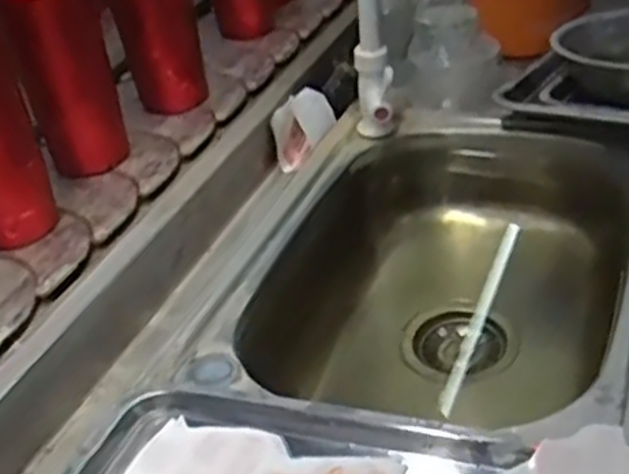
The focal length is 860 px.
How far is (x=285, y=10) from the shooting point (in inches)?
45.55

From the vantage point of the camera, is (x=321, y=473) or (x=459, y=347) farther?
(x=459, y=347)

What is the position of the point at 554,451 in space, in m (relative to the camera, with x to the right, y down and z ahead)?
(0.143, 0.128, 0.497)

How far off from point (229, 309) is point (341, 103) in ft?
1.163

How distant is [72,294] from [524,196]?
46.6cm

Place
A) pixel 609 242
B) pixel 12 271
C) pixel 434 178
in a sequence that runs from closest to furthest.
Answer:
pixel 12 271
pixel 609 242
pixel 434 178

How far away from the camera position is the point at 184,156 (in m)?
0.867

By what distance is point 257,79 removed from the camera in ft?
3.308

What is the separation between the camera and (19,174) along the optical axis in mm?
755

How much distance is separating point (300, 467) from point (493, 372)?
25.0 centimetres

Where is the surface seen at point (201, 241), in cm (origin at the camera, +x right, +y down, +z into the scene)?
(-10.4, 0.4, 81.2)

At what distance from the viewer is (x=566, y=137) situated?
2.809 ft

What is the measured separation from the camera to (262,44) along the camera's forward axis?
3.540ft

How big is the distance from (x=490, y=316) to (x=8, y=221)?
1.404ft

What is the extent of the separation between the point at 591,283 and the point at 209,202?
1.225 feet

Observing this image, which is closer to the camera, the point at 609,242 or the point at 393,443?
the point at 393,443

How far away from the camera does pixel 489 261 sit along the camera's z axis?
817 mm

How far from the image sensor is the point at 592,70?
0.838 m

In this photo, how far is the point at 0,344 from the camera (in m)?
0.651

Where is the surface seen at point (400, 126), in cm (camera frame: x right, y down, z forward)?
(9.6, -12.2, 95.6)

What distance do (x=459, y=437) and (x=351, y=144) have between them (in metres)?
0.442

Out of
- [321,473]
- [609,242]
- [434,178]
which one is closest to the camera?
[321,473]
